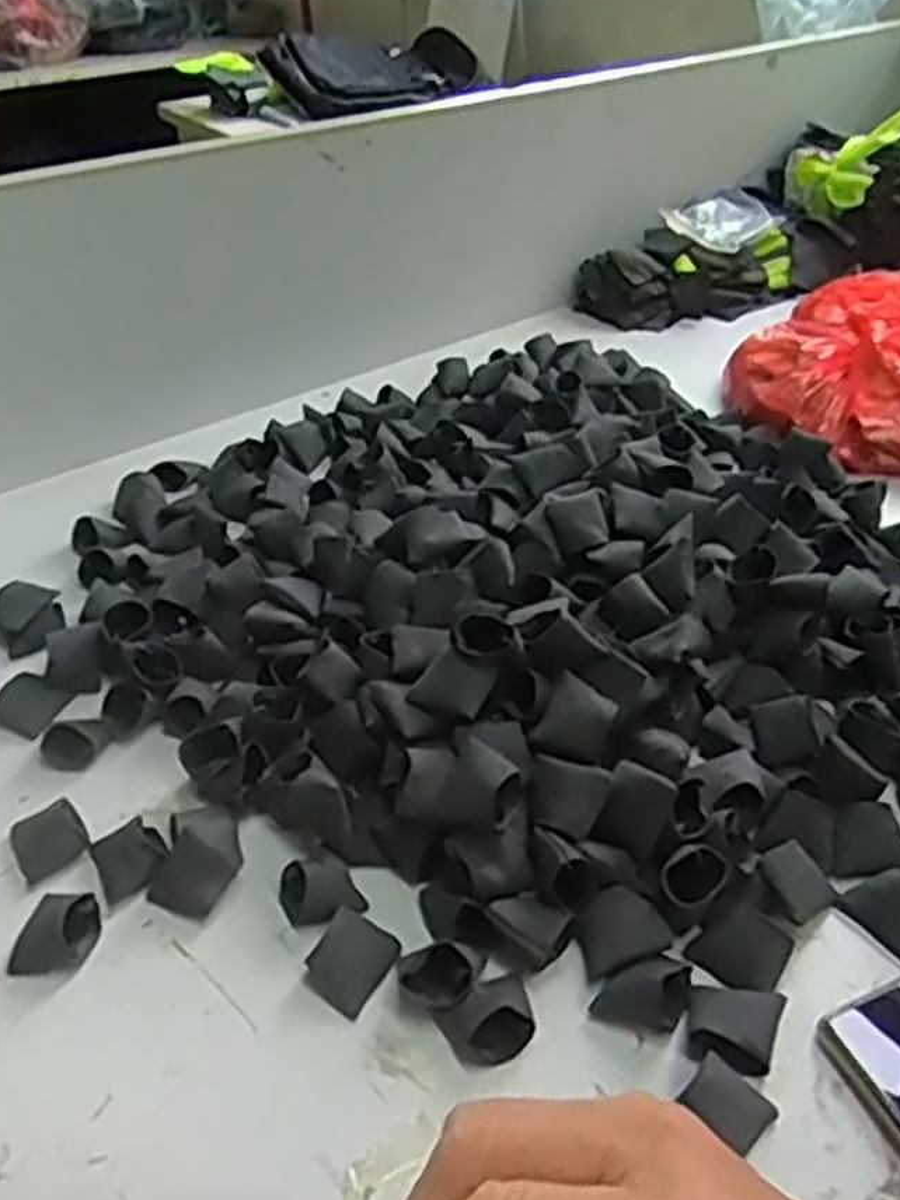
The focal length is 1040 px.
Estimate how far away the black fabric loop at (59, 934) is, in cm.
51.9
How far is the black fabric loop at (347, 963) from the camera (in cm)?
50.5
